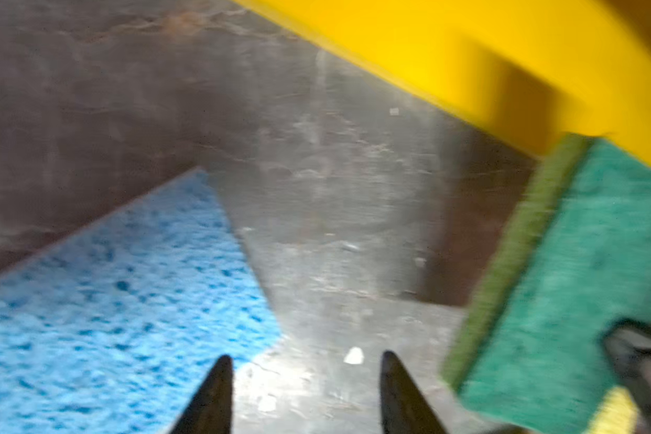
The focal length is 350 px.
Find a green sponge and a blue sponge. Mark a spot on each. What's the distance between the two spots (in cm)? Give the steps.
Green sponge: pixel (611, 255), depth ≈ 14.5 cm
Blue sponge: pixel (21, 386), depth ≈ 11.4 cm
Gap across the image ≈ 21.9 cm
Depth gap = 14.5 - 11.4 = 3.1 cm
Total distance = sqrt(gap across the image^2 + depth gap^2) = sqrt(21.9^2 + 3.1^2) = 22.1 cm
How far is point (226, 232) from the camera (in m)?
0.138
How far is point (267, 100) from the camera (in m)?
0.158
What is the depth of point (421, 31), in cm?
17.6
